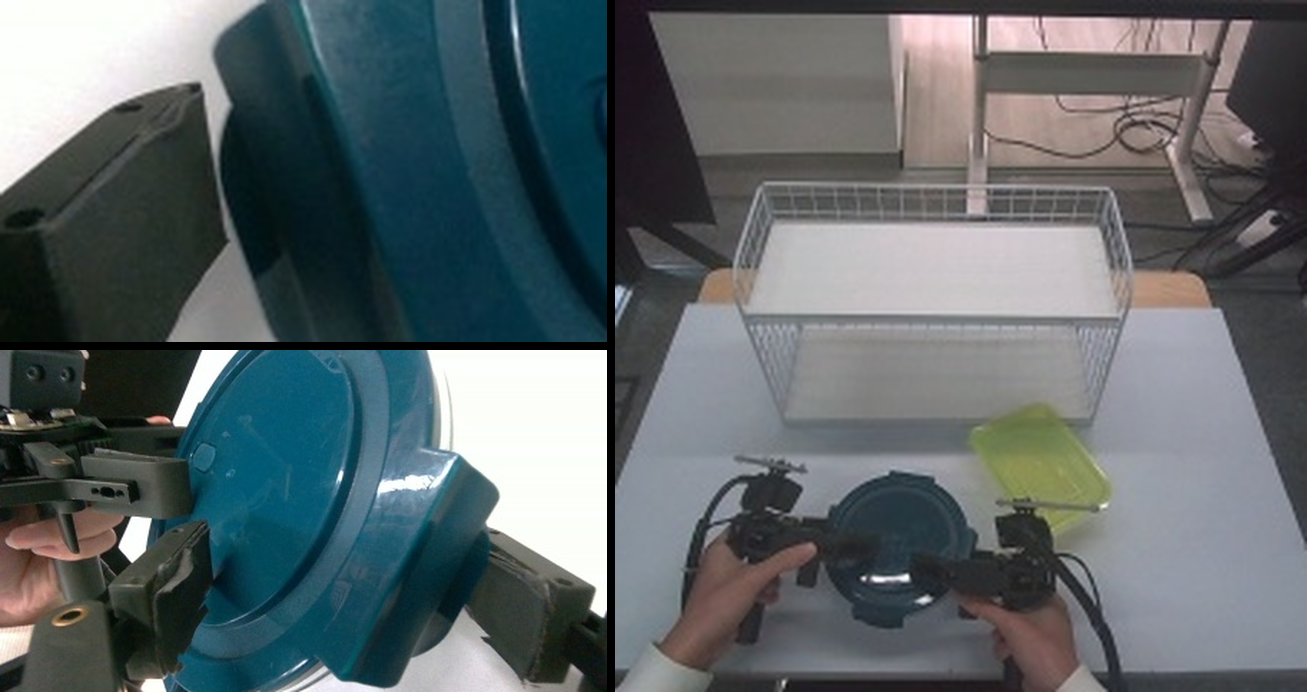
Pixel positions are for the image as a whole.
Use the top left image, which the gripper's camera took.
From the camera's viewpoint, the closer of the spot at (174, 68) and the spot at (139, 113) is the spot at (139, 113).
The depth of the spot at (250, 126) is 0.072m.
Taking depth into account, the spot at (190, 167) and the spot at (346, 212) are 0.028m apart.
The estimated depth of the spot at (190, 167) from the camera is 0.088m.
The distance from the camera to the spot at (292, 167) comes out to 0.073m.
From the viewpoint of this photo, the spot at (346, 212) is 0.067m away.
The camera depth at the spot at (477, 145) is 0.070m.
